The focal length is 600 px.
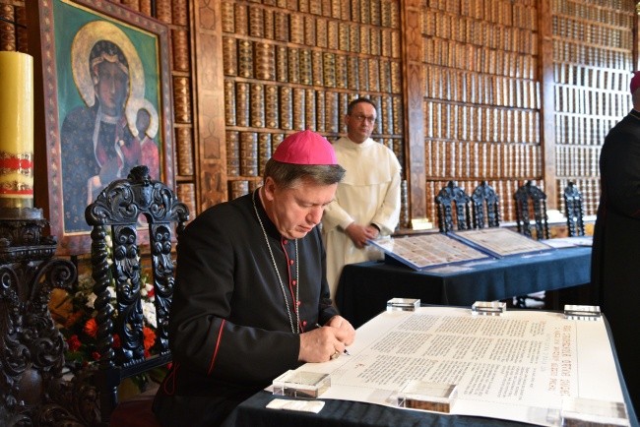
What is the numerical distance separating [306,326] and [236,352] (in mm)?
468

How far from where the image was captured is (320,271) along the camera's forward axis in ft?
7.11

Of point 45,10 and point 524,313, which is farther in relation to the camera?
point 45,10

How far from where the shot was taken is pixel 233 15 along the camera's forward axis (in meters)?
5.41

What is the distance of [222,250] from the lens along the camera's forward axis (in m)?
1.75

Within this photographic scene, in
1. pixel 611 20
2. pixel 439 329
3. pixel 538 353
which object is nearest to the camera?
pixel 538 353

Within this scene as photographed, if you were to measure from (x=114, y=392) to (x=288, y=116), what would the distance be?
4.04m

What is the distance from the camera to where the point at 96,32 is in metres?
4.00

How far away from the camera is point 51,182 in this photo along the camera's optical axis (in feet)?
11.5

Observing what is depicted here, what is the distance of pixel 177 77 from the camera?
16.6ft

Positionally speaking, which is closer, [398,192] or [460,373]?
[460,373]

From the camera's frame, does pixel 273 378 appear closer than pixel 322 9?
Yes

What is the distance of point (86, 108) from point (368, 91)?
323 centimetres

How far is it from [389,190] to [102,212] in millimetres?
3054

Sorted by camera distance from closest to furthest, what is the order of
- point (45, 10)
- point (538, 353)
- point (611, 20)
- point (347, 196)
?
point (538, 353), point (45, 10), point (347, 196), point (611, 20)

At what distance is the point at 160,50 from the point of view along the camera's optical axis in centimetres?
462

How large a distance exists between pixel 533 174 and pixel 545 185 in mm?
239

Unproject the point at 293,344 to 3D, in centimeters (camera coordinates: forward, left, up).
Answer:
(156, 7, -34)

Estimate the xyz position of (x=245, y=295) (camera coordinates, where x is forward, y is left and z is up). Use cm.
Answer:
(181, 22, -25)

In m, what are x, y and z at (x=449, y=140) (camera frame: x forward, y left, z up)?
(7.06, -1.52, 0.86)

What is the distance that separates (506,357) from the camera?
1484mm

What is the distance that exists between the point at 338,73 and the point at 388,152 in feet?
5.15

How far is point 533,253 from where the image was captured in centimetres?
431
